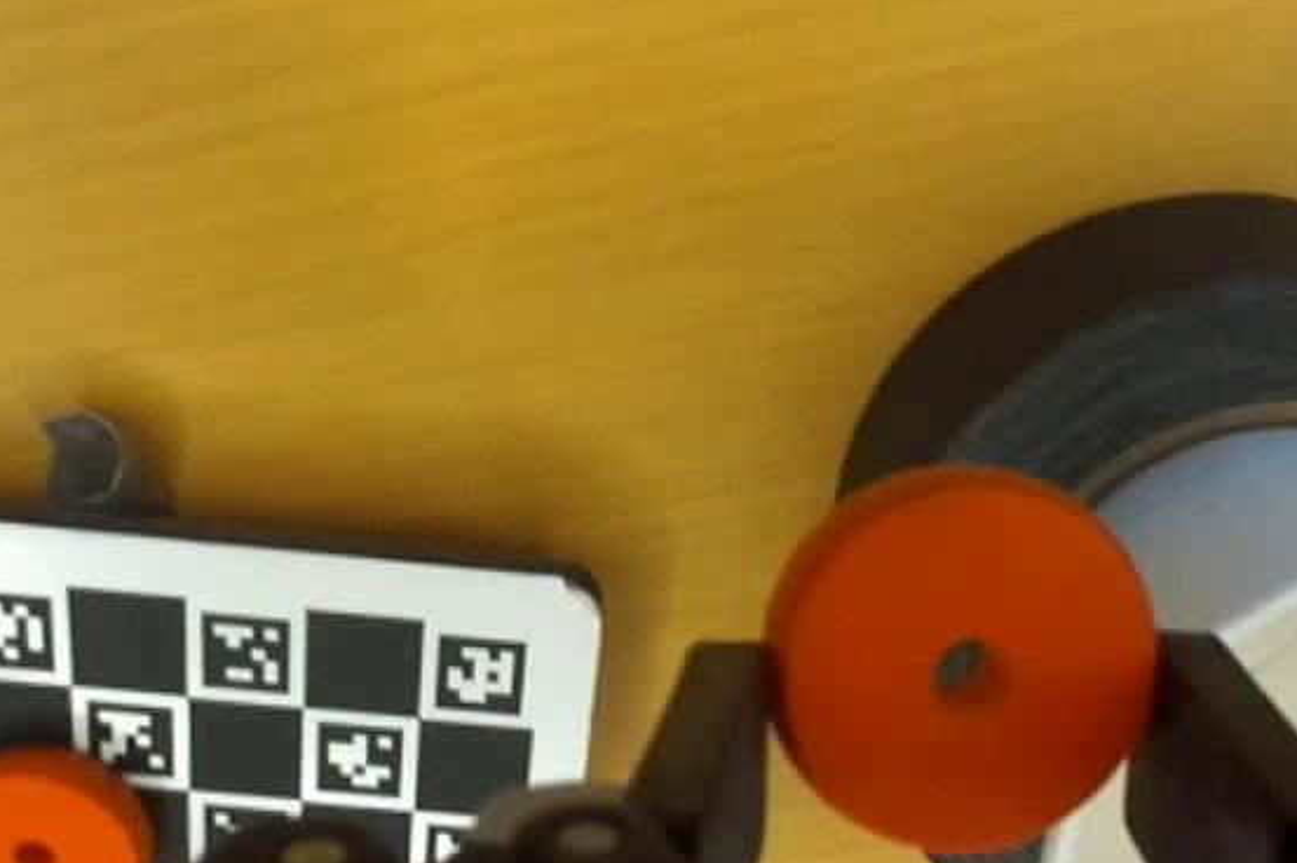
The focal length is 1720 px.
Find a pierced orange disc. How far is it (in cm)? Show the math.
Pixel: (958, 622)
Edge pixels: (821, 793), (1095, 519)
Span in pixels = sqrt((1095 - 821)**2 + (793 - 519)**2) = 387 px
Real span ~ 3.7 cm
Depth = focal length * real span / span in pixels = 1720 * 3.7 / 387 = 16.4 cm
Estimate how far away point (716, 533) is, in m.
0.303
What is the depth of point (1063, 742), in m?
0.163
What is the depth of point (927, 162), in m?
0.278
